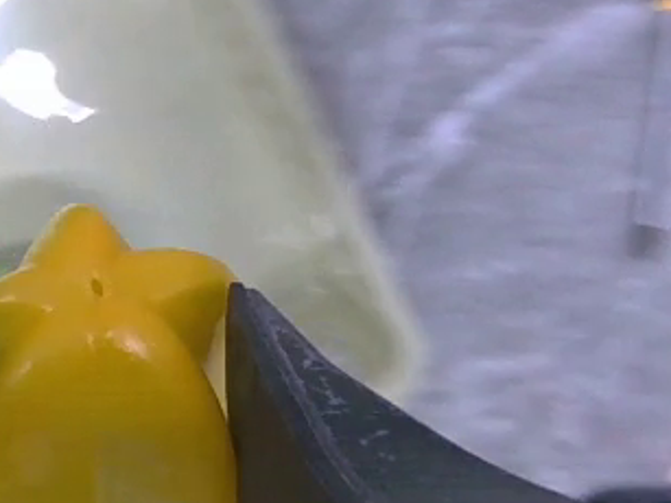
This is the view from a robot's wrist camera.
1. What's the range from the camera to the spot at pixel 210,342? A rough figure will do.
142 mm
2. What's the range from the camera to the spot at pixel 182,62? A rough figure will do.
355 mm
3. What's the range from the camera to the spot at pixel 254,121? A rough figure will do.
365 mm
4. What's the range from the camera to the spot at pixel 195,55? A rough figure will do.
356 mm
5. What's the range from the camera to the spot at pixel 206,438? A rough figure will do.
131 mm
6. What's the range from the camera to the spot at pixel 477,162? A rough figure will do.
394 mm
7. Looking at this photo, what's the depth of the spot at pixel 296,272? A rough figure will do.
383 mm
8. Say how far the spot at pixel 182,62 is from the spot at pixel 254,121. A rough figure will do.
36 mm
